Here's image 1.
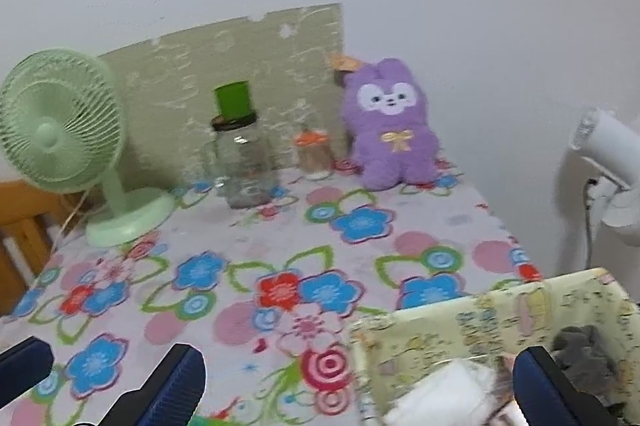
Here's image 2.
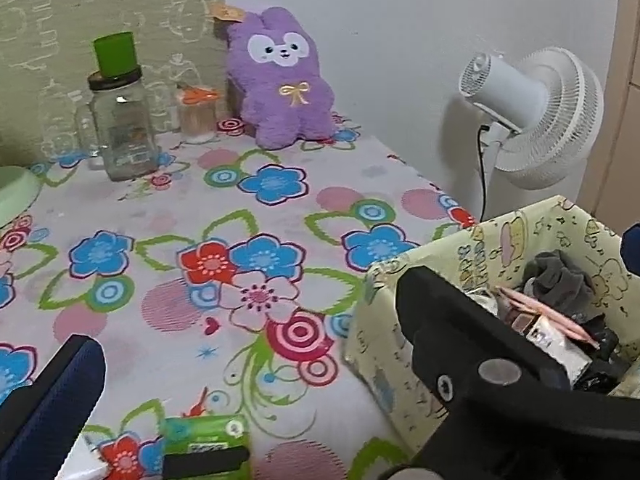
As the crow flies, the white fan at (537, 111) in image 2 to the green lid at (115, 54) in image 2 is 71 cm.
